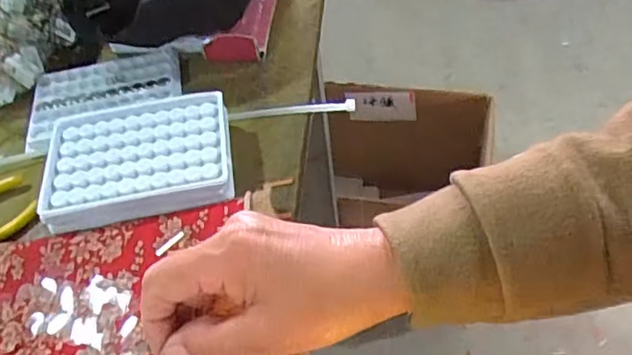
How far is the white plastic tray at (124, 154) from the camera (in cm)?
42.1
